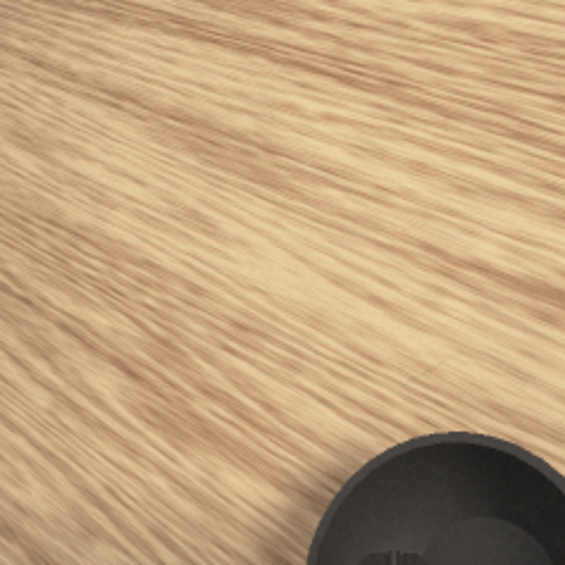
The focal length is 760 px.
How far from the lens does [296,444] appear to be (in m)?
0.27

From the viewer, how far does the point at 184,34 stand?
379mm

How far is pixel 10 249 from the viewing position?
396 mm

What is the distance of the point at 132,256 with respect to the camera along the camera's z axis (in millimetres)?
349

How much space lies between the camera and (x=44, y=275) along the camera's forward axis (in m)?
0.38

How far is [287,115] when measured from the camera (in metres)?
0.33

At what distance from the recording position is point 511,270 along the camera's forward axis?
9.76 inches

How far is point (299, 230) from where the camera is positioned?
0.30m

